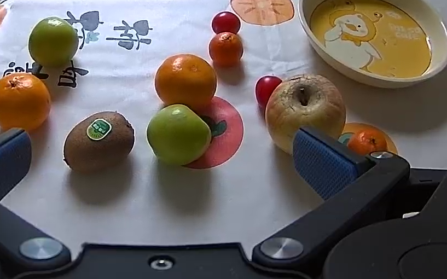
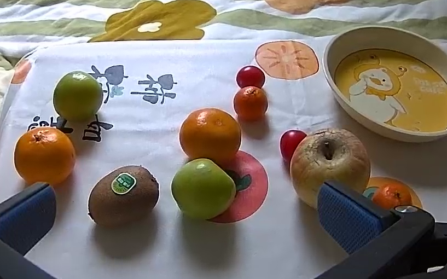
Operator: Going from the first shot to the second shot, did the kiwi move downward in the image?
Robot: yes
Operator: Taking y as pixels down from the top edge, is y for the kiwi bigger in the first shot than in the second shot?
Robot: no
